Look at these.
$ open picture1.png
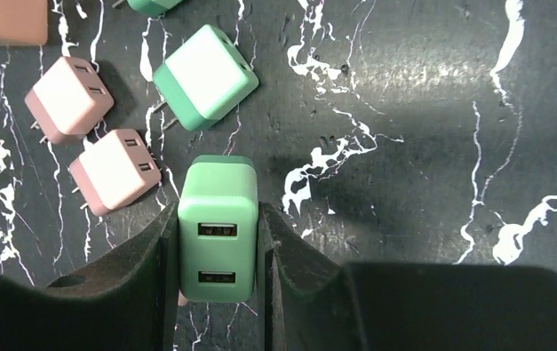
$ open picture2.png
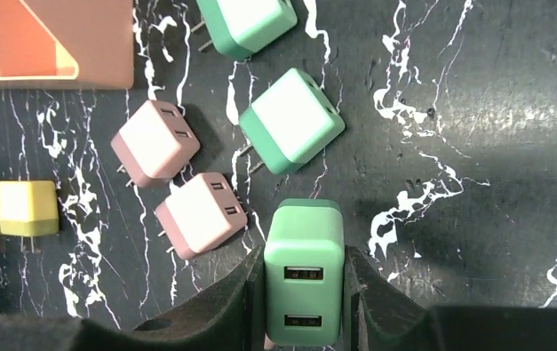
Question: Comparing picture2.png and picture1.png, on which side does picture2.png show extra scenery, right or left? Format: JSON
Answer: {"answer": "left"}

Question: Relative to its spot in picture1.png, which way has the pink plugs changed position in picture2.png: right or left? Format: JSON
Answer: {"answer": "right"}

